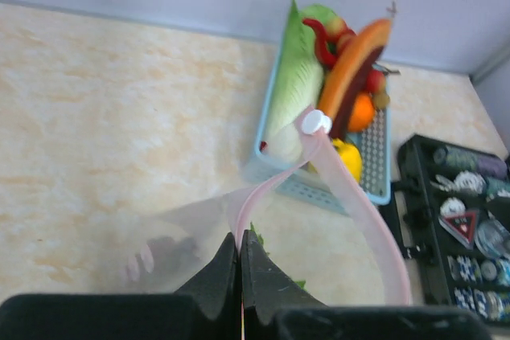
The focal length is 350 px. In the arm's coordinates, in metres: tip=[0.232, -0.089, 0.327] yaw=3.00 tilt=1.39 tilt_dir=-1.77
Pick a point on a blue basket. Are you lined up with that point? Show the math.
Blue basket: at (303, 186)
Going straight down, the gripper lands at: (167, 332)
Error right in the picture ≈ 0.177 m
Error up in the picture ≈ 0.206 m
Picture right, in the arm's axes = (cos(yaw), sin(yaw)) = (cos(3.00), sin(3.00)) = (-0.990, 0.141)
Picture up, in the arm's axes = (-sin(yaw), cos(yaw)) = (-0.141, -0.990)
Move = error right × picture right + error up × picture up = 0.177 × (-0.990, 0.141) + 0.206 × (-0.141, -0.990) = (-0.204, -0.179) m
Goal = tip + move = (0.232, -0.089) + (-0.204, -0.179) = (0.028, -0.268) m
Distance to move = √((-0.204)² + (-0.179)²) = 0.271 m
Lined up (within 0.02 m)? 0.271 ≥ 0.02, so no
